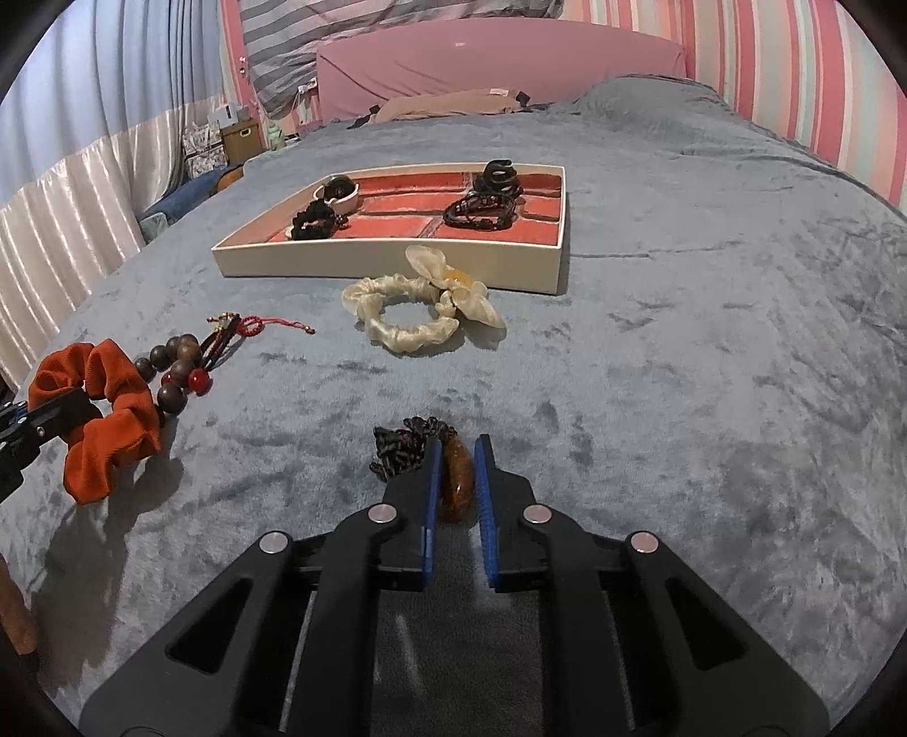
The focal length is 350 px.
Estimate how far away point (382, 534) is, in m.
0.068
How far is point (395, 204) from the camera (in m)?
0.385
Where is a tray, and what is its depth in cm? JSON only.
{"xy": [401, 200], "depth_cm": 39.4}
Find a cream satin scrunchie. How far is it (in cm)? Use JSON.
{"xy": [363, 297], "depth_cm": 19.7}
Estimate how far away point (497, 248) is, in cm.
20.9
